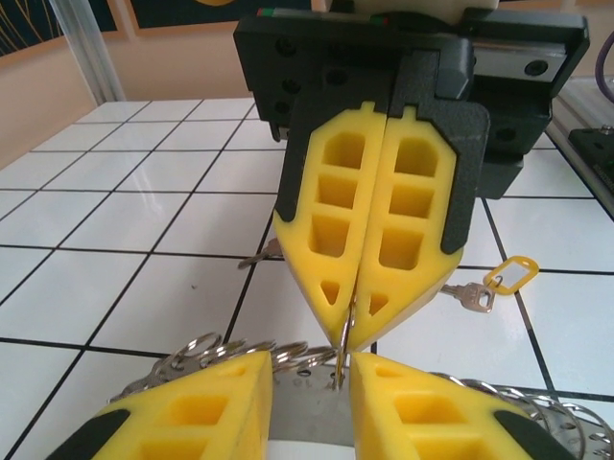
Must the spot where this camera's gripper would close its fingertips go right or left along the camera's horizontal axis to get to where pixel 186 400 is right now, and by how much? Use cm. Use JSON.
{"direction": "left", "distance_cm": 2.4}

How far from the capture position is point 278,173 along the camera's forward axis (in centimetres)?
43.4

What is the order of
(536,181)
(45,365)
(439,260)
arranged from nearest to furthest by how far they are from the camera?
1. (439,260)
2. (45,365)
3. (536,181)

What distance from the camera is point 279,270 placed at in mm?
311

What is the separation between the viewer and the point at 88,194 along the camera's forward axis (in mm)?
436

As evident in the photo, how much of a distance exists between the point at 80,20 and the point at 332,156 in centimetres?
75.7

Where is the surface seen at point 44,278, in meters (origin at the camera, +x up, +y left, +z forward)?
(-0.040, 0.227, 0.327)

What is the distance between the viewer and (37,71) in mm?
602

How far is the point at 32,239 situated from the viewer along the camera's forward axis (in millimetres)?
375

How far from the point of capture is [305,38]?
11.1cm

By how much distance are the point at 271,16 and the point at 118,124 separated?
57.6 cm

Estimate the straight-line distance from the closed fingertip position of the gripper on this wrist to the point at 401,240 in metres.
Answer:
0.041

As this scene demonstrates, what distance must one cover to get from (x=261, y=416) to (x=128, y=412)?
0.092 feet

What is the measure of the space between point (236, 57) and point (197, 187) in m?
0.350

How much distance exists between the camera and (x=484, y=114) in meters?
0.098

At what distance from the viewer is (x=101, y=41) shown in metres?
0.681

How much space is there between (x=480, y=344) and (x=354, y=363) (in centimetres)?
19.1

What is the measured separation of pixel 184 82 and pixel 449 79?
0.704 m

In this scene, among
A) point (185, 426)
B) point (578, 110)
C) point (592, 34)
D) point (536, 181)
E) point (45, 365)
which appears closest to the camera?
point (185, 426)

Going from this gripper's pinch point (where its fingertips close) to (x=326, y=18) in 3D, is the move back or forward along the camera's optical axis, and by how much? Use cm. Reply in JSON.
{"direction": "forward", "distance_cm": 1.9}

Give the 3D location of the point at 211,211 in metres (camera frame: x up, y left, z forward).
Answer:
(0.021, 0.095, 0.386)

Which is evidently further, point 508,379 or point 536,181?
point 536,181

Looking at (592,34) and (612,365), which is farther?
(592,34)

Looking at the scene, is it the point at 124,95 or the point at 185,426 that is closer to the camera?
the point at 185,426

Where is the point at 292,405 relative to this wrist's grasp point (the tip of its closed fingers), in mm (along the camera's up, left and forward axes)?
(-68, 9, 128)

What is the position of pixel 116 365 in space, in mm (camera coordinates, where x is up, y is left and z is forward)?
(-90, 126, 252)

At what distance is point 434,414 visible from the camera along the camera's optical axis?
0.073m
